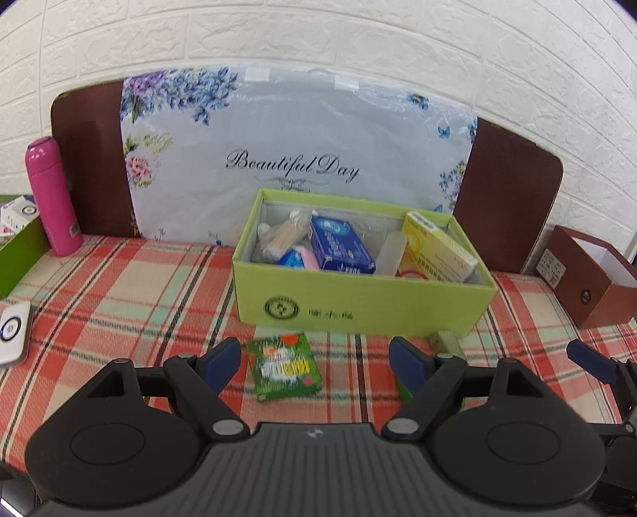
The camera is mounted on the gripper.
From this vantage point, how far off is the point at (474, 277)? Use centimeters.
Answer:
It's roughly 31.9 cm from the lens.
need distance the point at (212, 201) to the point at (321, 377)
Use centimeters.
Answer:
27.7 cm or so.
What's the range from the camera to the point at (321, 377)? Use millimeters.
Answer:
Close to 278 mm.
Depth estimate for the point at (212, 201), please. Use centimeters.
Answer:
About 39.4 cm from the camera.
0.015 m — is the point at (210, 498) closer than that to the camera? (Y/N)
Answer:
N
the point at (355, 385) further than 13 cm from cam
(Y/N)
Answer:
Y
